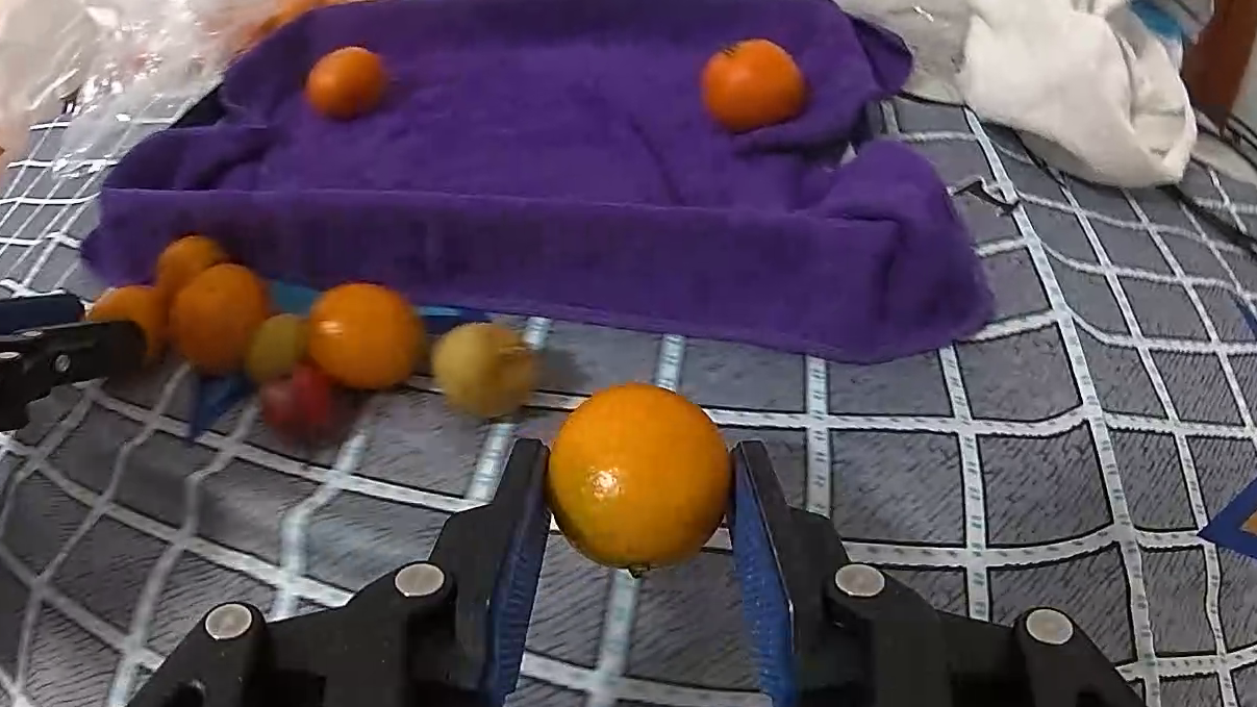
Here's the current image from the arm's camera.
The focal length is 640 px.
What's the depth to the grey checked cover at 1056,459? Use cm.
14.7 cm
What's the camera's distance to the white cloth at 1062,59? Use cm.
22.3 cm
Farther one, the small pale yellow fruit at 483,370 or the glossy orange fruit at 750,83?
The glossy orange fruit
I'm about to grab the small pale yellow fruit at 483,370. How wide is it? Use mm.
28 mm
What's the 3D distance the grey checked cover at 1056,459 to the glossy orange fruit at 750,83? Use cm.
18.0 cm
